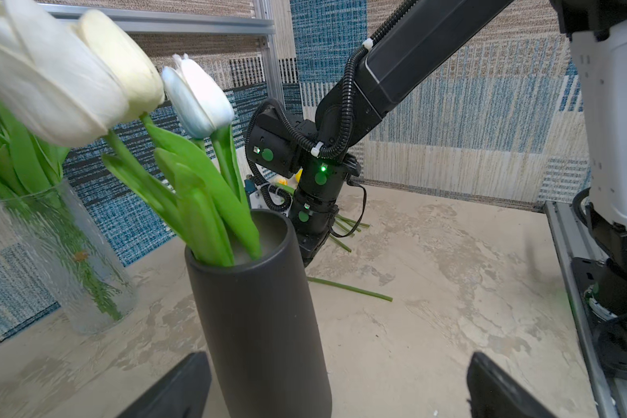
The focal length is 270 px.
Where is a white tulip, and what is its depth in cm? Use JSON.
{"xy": [199, 99], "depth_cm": 16.1}
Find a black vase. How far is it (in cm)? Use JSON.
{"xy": [252, 298], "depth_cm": 16.3}
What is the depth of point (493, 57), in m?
0.545
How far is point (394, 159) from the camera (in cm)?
74.9
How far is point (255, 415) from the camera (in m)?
0.209
